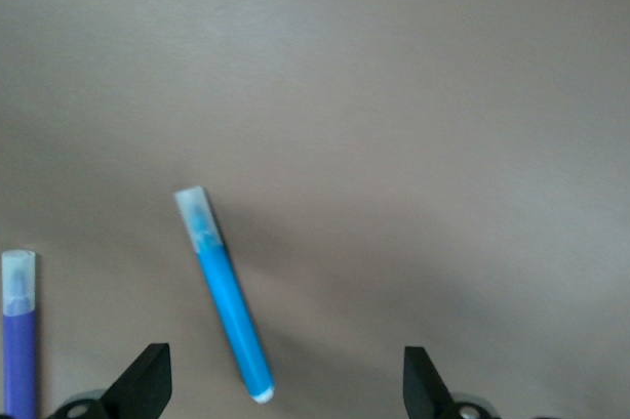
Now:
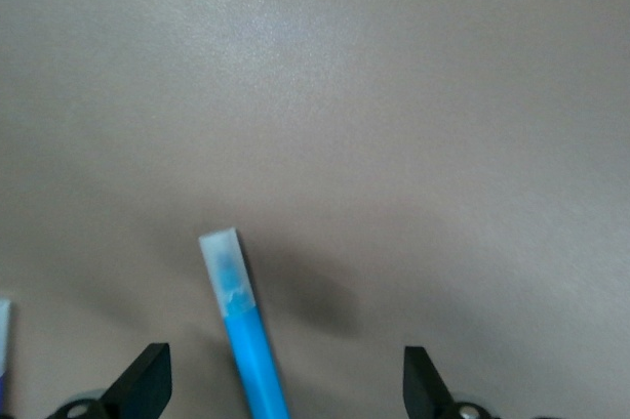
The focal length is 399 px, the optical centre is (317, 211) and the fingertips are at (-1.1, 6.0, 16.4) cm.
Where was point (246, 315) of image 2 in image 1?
[214, 251]
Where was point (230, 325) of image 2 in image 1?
[202, 259]
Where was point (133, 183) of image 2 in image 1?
[124, 155]
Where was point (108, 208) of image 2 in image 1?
[105, 175]
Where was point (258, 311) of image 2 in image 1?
[224, 250]
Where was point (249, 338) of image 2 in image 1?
[218, 269]
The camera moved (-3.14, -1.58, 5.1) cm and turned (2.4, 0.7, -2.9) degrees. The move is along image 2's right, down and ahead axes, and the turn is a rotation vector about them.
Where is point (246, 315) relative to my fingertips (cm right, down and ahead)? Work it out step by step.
Match in image 1: (214, 251)
Lens distortion: small
With the camera's turn undone = (214, 251) rotated by (-2.4, -0.7, 2.9) degrees = (206, 263)
Parallax in y = 263 - 315 = -52 px
Pixels from centre = 263 - 211 = 52 px
Depth = (focal length × move down - pixels from centre × move ahead) / parallax = (399 × (-1.58) - 52 × 5.1) / (-52) = (-630.42 - 265.2) / (-52) = -895.62 / (-52) = 17.2 cm
Right of the camera = (x - centre x) × depth / focal length = (246 - 317) × 17.2 / 399 = -3.1 cm
Down from the camera = (y - centre y) × depth / focal length = (315 - 211) × 17.2 / 399 = 4.5 cm
Offset = (right, down, depth) - fingertips = (-3.1, 4.5, 17.2) - (-1.1, 6.0, 16.4) = (-2.0, -1.5, 0.8) cm
Would the fingertips close on that exact spot? maybe
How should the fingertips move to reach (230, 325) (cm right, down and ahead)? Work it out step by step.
Match in image 1: (202, 259)
Lens distortion: small
With the camera's turn undone = (202, 259) rotated by (-2.4, -0.7, 2.9) degrees = (193, 270)
Parallax in y = 270 - 325 = -55 px
Pixels from centre = 270 - 211 = 59 px
Depth = (focal length × move down - pixels from centre × move ahead) / parallax = (399 × (-1.58) - 59 × 5.1) / (-55) = (-630.42 - 300.9) / (-55) = -931.32 / (-55) = 16.9 cm
Right of the camera = (x - centre x) × depth / focal length = (230 - 317) × 16.9 / 399 = -3.7 cm
Down from the camera = (y - centre y) × depth / focal length = (325 - 211) × 16.9 / 399 = 4.8 cm
Offset = (right, down, depth) - fingertips = (-3.7, 4.8, 16.9) - (-1.1, 6.0, 16.4) = (-2.6, -1.2, 0.5) cm
Would the fingertips close on that exact spot? maybe
